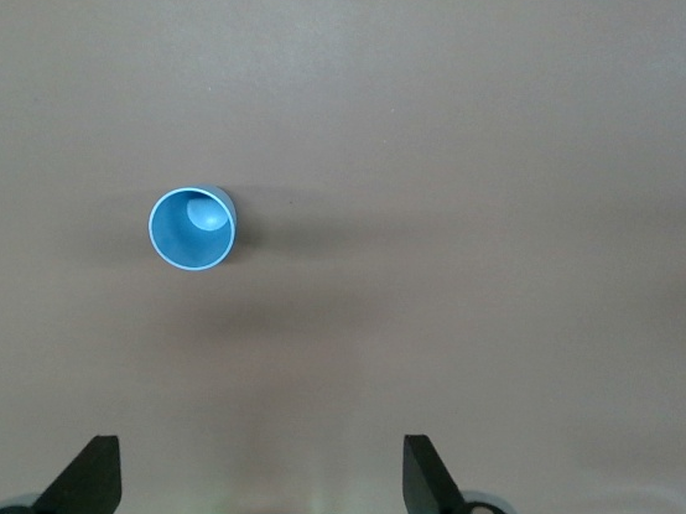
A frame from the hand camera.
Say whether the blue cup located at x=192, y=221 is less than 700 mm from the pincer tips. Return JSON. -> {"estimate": true}
